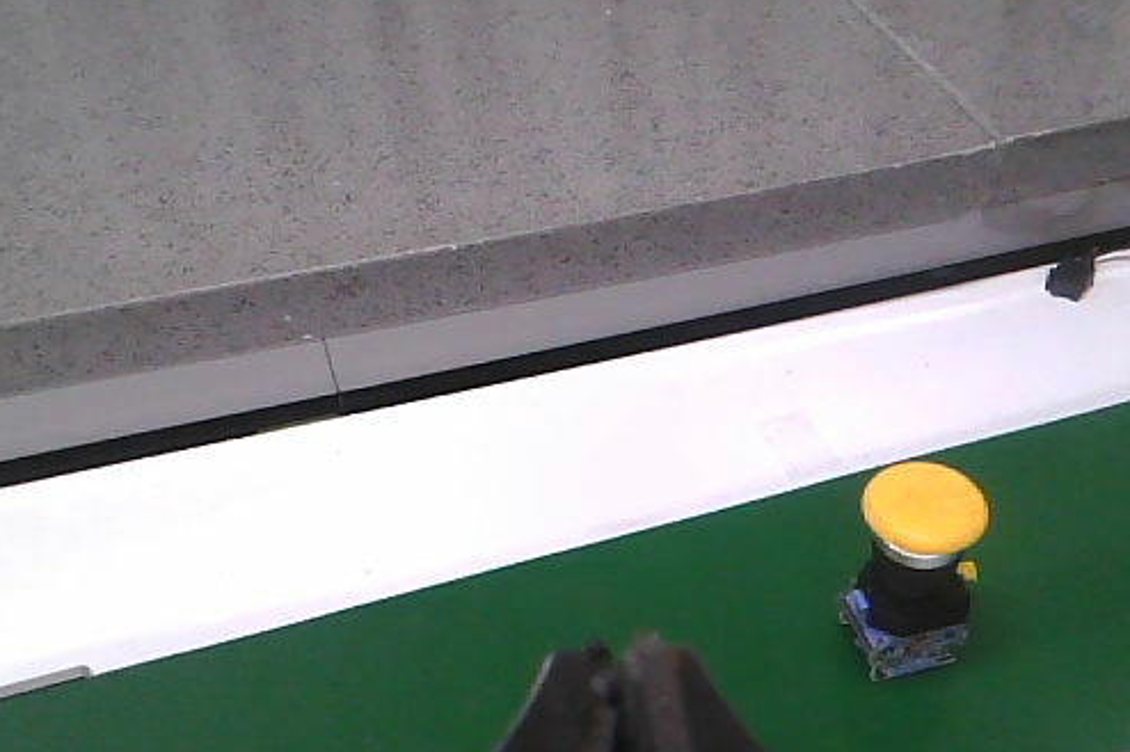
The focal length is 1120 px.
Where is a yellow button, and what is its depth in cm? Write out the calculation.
Location: (925, 506)
Edges: (863, 508), (987, 508)
Size in pixels = 987 - 863 = 124 px
Real size ≈ 3.6 cm
Distance from the camera = focal length × real size / size in pixels = 1120 × 3.6 / 124 = 32.5 cm
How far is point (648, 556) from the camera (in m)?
0.434
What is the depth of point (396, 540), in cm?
54.0
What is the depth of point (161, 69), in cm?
70.8
